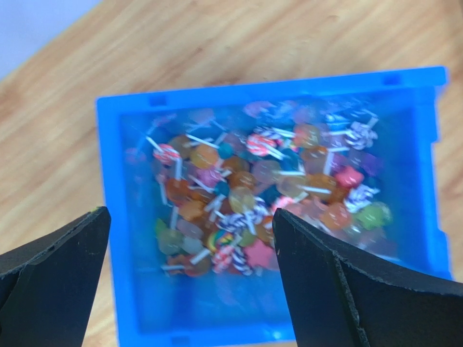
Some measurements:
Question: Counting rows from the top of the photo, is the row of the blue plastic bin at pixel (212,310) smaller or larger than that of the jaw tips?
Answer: larger

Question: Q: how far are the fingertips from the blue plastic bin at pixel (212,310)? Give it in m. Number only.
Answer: 0.104

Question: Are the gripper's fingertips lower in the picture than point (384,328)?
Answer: no

